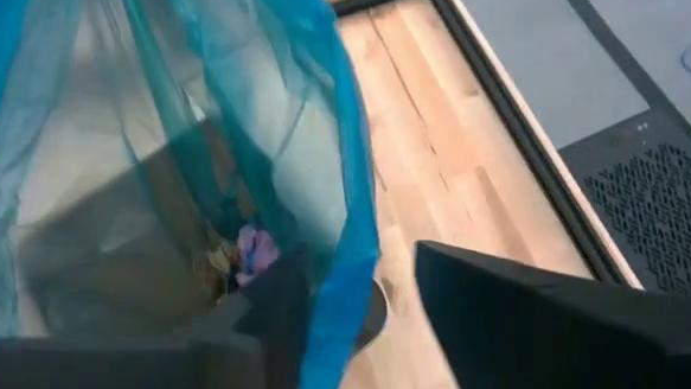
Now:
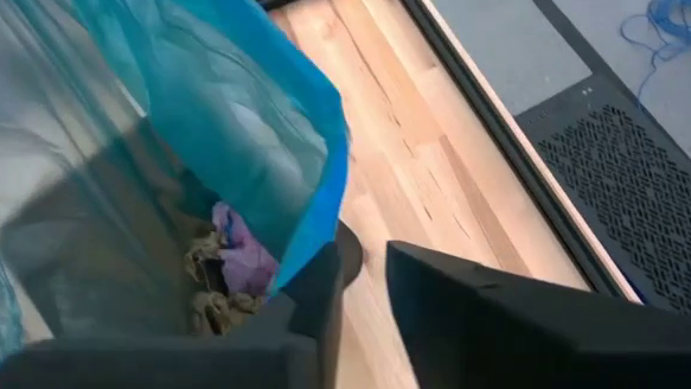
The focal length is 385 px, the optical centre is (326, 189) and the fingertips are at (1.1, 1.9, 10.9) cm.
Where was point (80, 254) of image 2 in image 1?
[98, 269]
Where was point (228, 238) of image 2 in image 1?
[248, 266]
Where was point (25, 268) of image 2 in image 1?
[38, 276]
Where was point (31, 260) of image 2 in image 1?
[46, 269]
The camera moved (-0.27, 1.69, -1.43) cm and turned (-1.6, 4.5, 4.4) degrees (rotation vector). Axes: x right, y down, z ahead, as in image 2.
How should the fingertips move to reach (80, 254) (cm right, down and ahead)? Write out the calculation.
Same point in image 1: (98, 269)
Lens distortion: small
Corrected for the turn = (98, 269) rotated by (1.6, -4.5, -4.4) degrees = (64, 281)
Disparity in y = 281 - 254 = 27 px
Pixels from centre = 281 - 189 = 92 px
Depth = (focal length * move down - pixels from centre * move ahead) / disparity = (385 * 1.69 - 92 * (-1.43)) / 27 = (650.65 - (-131.56)) / 27 = 782.21 / 27 = 29.0 cm
Right of the camera: about -18.8 cm
Down from the camera: about 4.9 cm
Offset = (right, down, depth) - fingertips = (-18.8, 4.9, 29.0) - (1.1, 1.9, 10.9) = (-19.9, 3.0, 18.1) cm
Would the fingertips close on that exact spot? no
